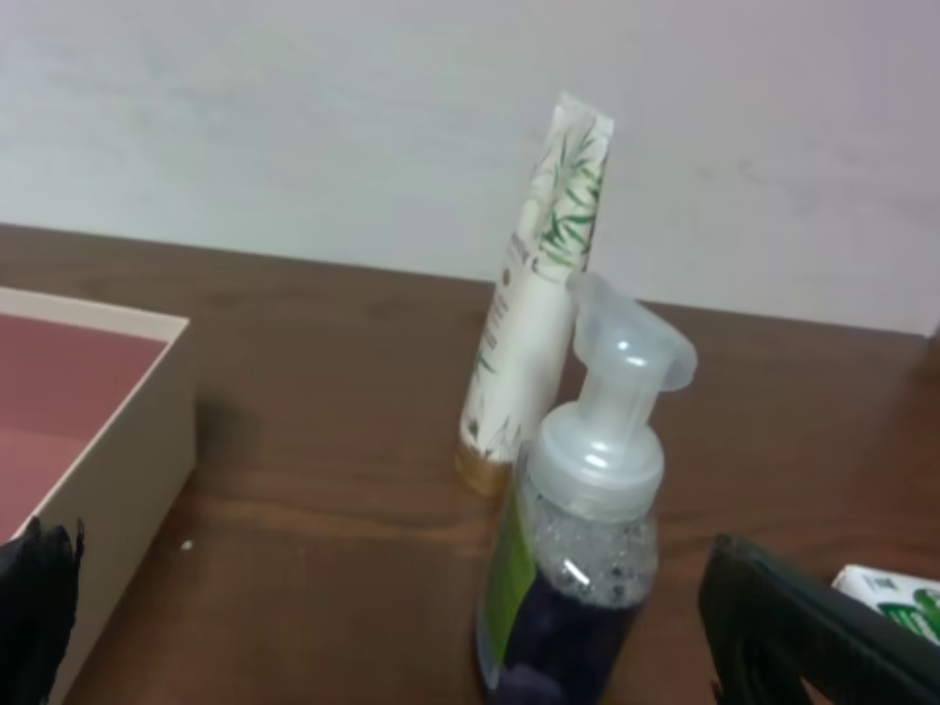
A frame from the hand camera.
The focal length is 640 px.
The tall white lotion tube @ (535,294) lies at roughly twelve inches from the camera.
Depth-wise, along the approach, the small green-and-white packet @ (921,608) lies in front of the fingers by five inches.
Centering the claw on the small green-and-white packet @ (921,608) means moving it nine inches right and six inches down.
The Euclidean distance from the gripper fingertips to the pump soap bottle @ (576,529) is five inches.
To be in line with the tall white lotion tube @ (535,294), the fingertips should slide three inches right.
